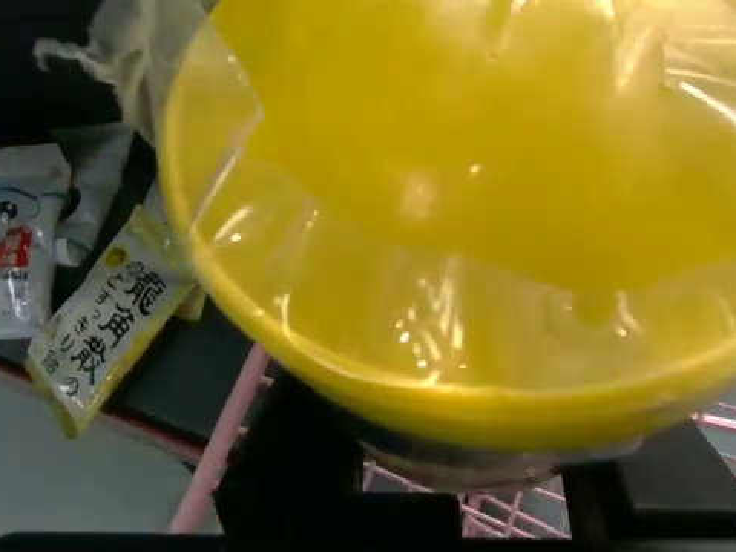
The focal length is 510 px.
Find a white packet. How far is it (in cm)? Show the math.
Pixel: (25, 170)
Endpoints: (13, 337), (18, 147)
Apparent size = sqrt((18 - 13)^2 + (337 - 147)^2) = 190 px
Physical size ≈ 20.4 cm
Distance from the camera = focal length * physical size / apparent size = 510 * 20.4 / 190 = 54.8 cm
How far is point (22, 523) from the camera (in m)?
1.011
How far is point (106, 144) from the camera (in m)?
0.567
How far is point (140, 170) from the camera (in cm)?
56.8
